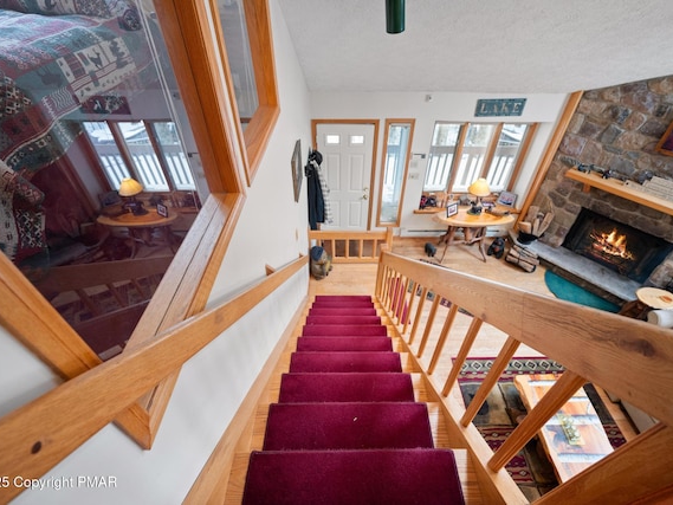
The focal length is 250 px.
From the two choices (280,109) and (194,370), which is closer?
(194,370)

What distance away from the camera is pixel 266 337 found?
1.58 meters

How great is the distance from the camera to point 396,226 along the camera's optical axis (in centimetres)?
447

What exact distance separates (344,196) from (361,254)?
107 centimetres

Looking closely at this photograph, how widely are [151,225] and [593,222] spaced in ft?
16.3

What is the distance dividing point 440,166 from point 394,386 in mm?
3810

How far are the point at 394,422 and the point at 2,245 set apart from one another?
127 centimetres

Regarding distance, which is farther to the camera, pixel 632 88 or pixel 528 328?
pixel 632 88

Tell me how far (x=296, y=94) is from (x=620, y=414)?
397 cm

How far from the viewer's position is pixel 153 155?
1.22m

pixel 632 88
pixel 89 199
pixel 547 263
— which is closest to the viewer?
pixel 89 199

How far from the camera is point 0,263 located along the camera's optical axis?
0.33m

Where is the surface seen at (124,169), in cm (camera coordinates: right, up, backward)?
(-91, 36, -113)

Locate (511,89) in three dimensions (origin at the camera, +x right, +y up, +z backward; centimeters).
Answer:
(232, 216, -329)

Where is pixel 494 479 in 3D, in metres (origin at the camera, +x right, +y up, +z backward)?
(0.46, -0.65, -0.72)

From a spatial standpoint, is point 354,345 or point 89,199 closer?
point 89,199

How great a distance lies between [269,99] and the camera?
1.65 m

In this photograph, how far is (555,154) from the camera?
372 centimetres

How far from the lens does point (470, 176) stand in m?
4.23

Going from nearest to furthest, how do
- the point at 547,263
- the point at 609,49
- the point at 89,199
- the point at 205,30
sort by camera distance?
the point at 205,30 < the point at 89,199 < the point at 609,49 < the point at 547,263

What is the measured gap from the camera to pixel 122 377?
1.41 ft

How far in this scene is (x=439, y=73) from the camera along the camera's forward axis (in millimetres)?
2848

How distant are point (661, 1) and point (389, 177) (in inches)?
115
